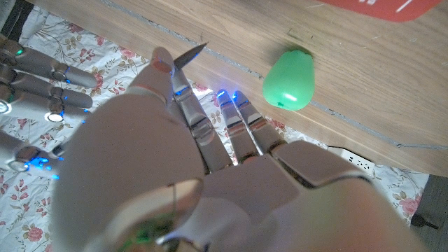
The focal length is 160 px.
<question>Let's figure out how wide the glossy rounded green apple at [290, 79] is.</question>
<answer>I'd say 2.6 inches.</answer>
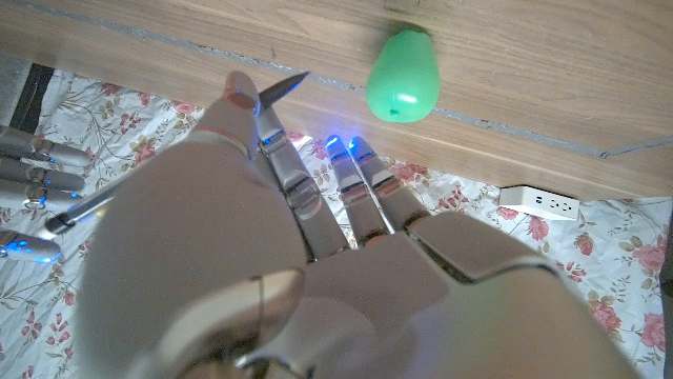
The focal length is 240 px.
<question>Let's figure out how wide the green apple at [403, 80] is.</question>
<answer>I'd say 2.4 inches.</answer>
